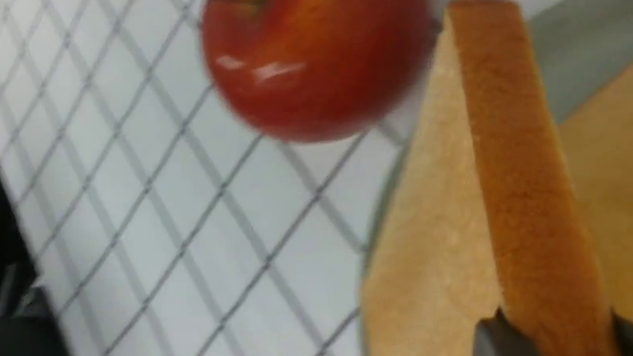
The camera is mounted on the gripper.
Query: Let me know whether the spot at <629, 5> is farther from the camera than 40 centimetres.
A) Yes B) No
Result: B
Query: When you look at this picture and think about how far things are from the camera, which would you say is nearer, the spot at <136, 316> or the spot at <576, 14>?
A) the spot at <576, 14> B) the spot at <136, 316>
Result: A
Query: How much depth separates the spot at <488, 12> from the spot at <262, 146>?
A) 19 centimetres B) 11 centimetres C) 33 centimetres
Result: A
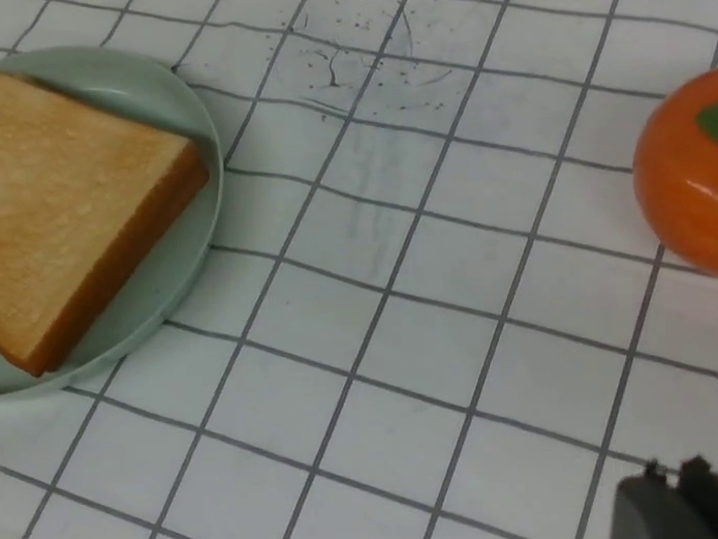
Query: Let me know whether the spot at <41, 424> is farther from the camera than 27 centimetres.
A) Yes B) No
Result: A
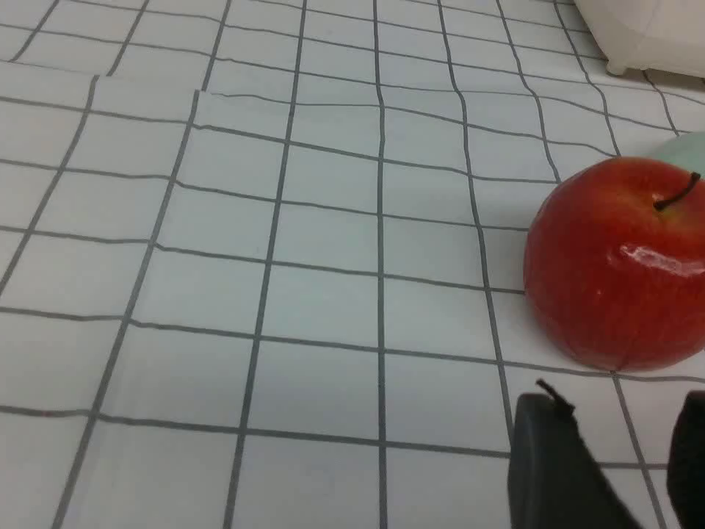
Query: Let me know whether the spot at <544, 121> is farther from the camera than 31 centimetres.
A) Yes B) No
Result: A
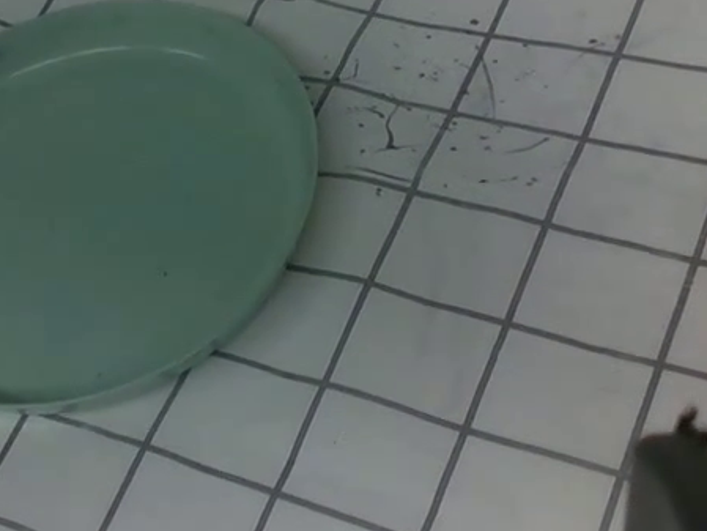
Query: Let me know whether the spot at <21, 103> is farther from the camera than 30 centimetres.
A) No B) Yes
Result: B
